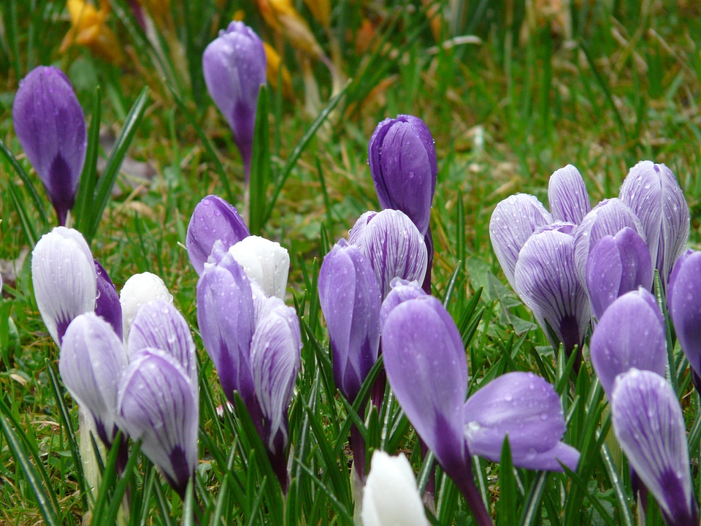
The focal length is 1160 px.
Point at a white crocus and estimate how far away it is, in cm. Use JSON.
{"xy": [63, 279], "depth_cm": 32.9}
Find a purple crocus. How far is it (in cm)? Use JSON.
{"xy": [350, 314], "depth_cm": 31.9}
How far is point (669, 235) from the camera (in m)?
0.35
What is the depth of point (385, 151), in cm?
38.1
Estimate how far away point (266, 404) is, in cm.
31.0
